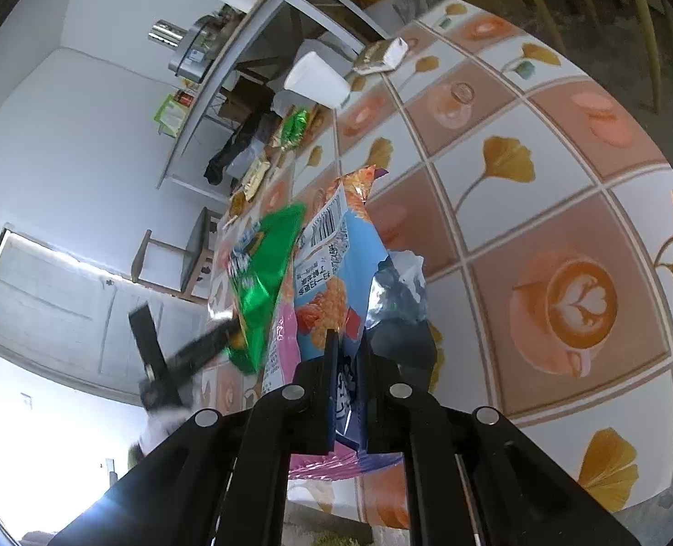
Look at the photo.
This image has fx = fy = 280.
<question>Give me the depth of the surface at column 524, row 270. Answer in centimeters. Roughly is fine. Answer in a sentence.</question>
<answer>In this image, the depth of the surface at column 524, row 270 is roughly 13 centimeters.</answer>
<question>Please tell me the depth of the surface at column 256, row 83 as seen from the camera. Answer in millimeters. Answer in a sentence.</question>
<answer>The surface at column 256, row 83 appears at a camera distance of 1709 millimeters.</answer>
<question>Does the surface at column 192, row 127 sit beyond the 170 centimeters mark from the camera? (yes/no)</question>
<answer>no</answer>
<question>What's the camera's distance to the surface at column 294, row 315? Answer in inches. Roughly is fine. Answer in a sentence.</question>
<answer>The surface at column 294, row 315 appears at a camera distance of 5 inches.</answer>
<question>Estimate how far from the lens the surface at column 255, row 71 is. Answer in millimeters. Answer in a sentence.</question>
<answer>The camera is separated from the surface at column 255, row 71 by 1668 millimeters.</answer>
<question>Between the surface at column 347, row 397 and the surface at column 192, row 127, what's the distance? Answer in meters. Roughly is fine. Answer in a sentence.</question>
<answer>The segment joining the surface at column 347, row 397 and the surface at column 192, row 127 has a length of 1.25 meters.</answer>
